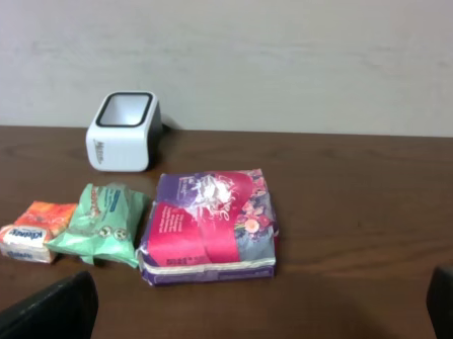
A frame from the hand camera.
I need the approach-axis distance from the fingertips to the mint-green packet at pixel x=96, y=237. approximately 189 mm
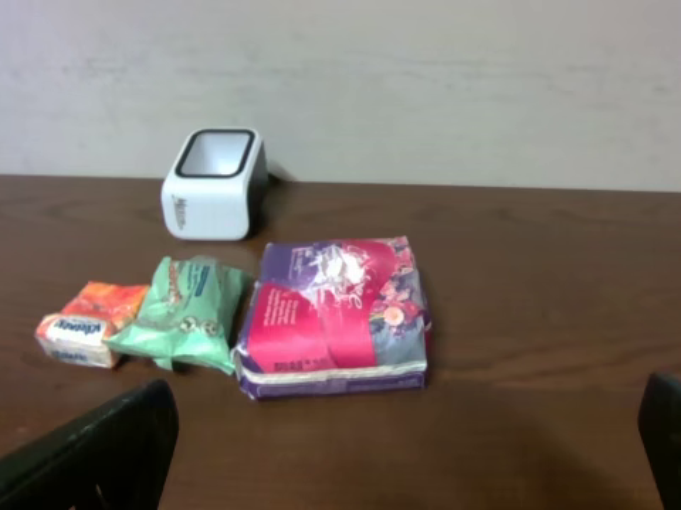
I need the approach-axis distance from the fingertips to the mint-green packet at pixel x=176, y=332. approximately 189 mm
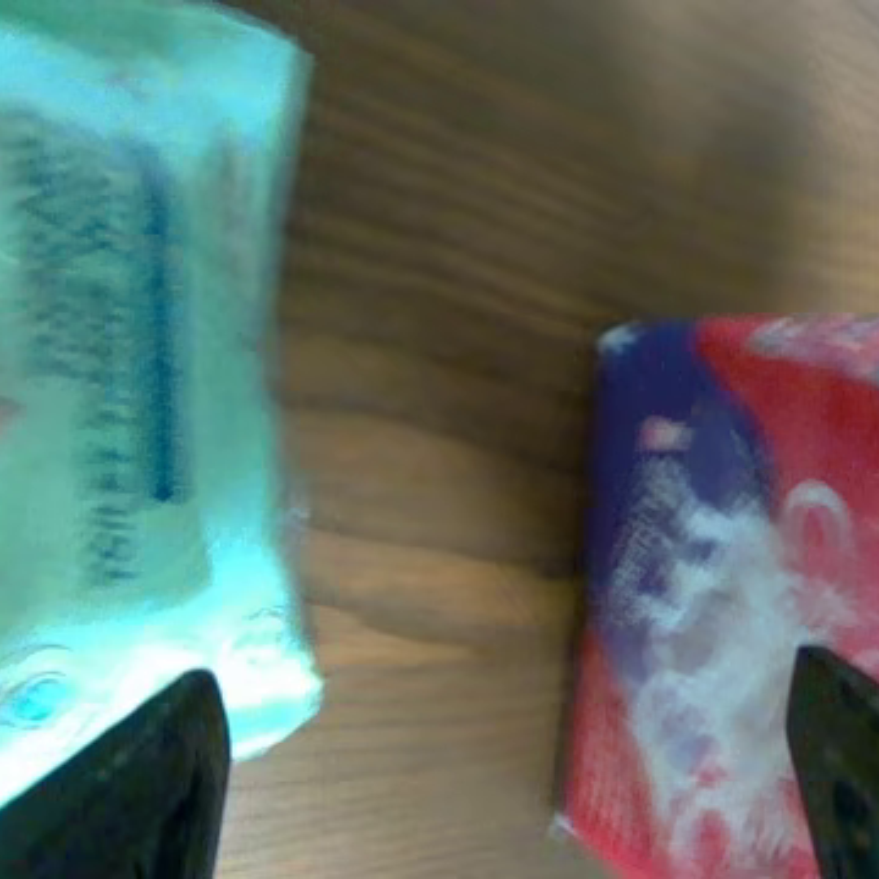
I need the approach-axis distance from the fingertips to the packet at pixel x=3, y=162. approximately 26 mm
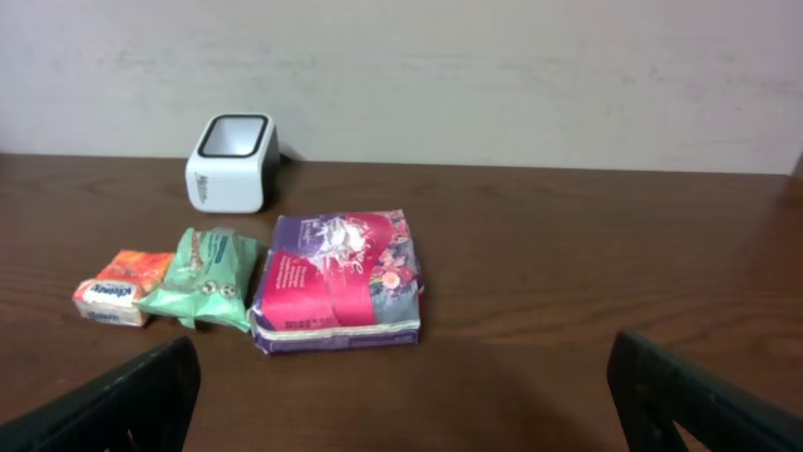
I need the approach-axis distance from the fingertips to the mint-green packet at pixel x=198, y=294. approximately 189 mm
